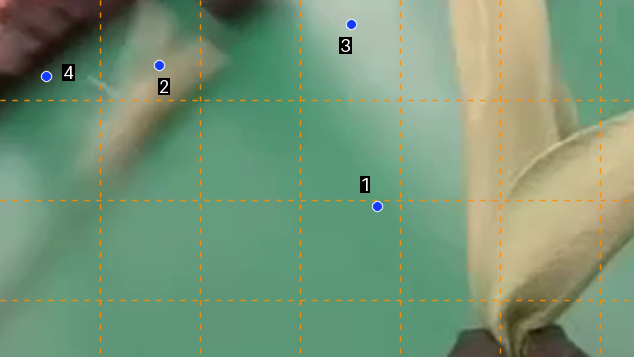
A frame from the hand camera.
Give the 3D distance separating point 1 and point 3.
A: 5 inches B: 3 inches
A: 5 inches
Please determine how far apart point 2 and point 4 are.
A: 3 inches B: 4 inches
B: 4 inches
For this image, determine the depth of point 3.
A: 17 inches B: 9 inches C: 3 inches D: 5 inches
A: 17 inches
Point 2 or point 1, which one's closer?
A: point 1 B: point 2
A: point 1
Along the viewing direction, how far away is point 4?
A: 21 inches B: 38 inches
A: 21 inches
